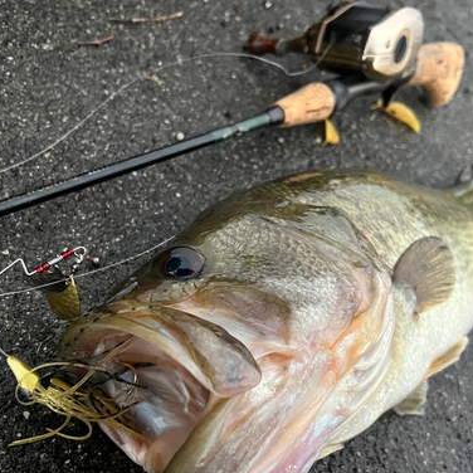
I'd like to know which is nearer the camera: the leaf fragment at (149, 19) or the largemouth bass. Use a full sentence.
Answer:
Of the largemouth bass and the leaf fragment at (149, 19), the one nearer the lens is the largemouth bass.
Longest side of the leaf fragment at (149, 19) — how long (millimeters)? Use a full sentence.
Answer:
Measured end to end, the leaf fragment at (149, 19) is approximately 65 millimetres.
